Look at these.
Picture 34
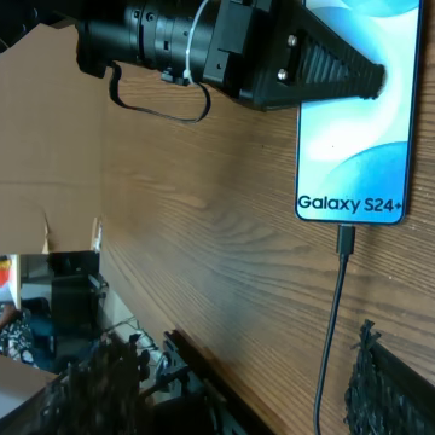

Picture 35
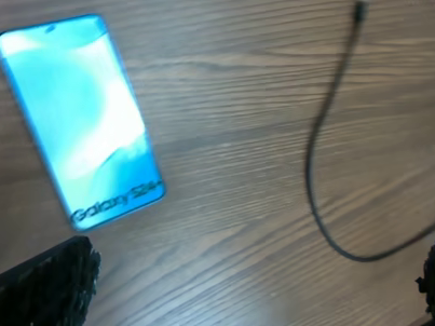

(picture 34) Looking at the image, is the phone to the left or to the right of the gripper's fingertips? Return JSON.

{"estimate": "right"}

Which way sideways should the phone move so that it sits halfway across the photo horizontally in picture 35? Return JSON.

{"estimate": "right"}

